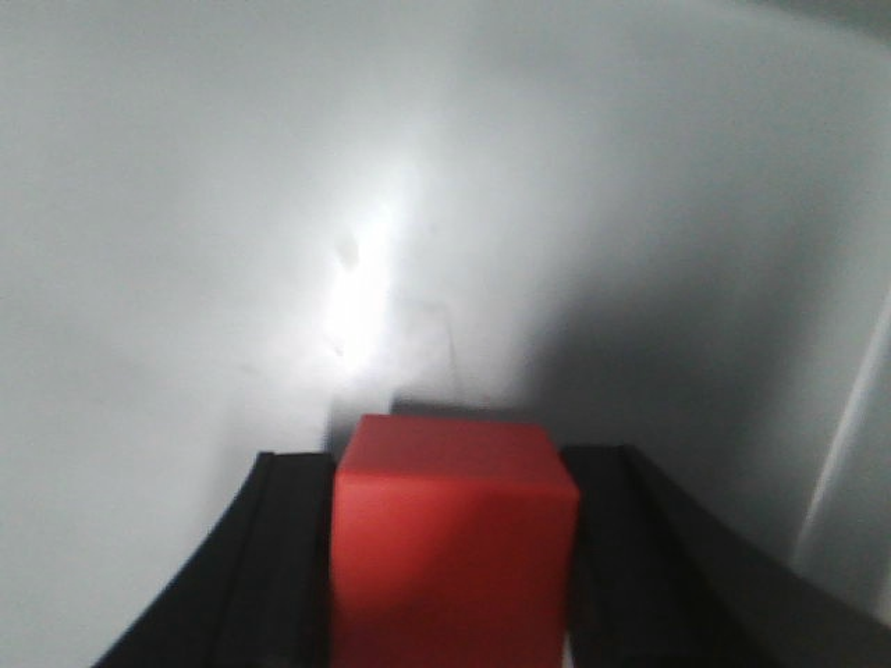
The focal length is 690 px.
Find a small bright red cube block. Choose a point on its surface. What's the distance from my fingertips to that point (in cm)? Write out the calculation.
Where the fingertips would meet: at (442, 483), depth: about 12.0 cm
Small bright red cube block: at (453, 525), depth: about 9.3 cm
Forward = object depth - fingertip depth = 9.3 - 12.0 = -2.7 cm
Right of the fingertips: about 0.1 cm
Down from the fingertips: about -0.1 cm
Straight-line distance = sqrt(forward^2 + right^2 + down^2) = sqrt((-2.7)^2 + 0.1^2 + (-0.1)^2) = 2.7 cm
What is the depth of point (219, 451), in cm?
15.1
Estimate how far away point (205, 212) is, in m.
0.150
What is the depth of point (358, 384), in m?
0.147
